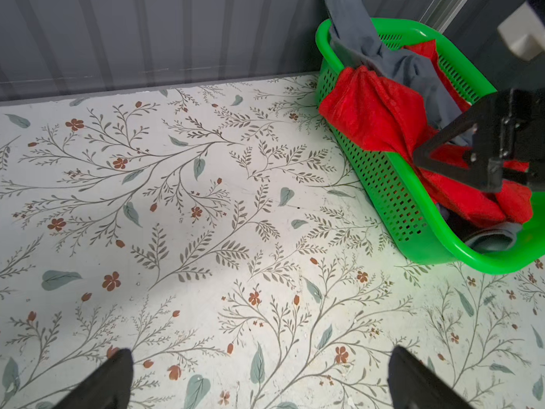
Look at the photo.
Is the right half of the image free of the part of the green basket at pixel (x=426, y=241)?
No
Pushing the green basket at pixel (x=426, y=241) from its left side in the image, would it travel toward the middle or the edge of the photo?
The edge
